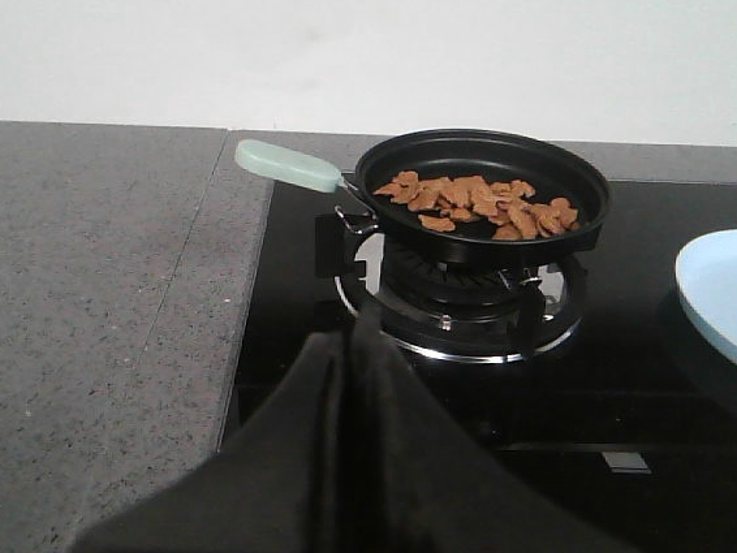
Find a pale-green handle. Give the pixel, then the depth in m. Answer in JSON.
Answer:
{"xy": [288, 164], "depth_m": 0.370}

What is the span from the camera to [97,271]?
46.7cm

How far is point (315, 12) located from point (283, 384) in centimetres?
58.7

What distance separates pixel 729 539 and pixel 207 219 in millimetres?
411

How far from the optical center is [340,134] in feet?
2.25

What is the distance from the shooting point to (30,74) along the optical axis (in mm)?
637

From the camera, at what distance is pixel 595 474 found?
342 mm

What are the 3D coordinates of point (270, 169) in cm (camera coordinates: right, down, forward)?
(-5.7, -6.2, 36.6)

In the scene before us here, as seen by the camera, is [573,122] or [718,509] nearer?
[718,509]

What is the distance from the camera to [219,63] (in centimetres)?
63.9

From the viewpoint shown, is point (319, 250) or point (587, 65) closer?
point (319, 250)

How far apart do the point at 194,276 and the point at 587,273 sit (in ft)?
0.95

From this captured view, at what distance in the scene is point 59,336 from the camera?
409mm

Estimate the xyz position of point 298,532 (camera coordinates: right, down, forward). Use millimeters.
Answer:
(-6, 24, 61)

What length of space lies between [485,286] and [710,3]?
43.2 centimetres

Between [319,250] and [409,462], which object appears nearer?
[409,462]

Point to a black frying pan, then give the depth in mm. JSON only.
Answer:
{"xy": [485, 194], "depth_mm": 429}

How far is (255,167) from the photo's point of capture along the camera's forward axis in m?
0.37

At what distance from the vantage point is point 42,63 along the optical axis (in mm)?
631
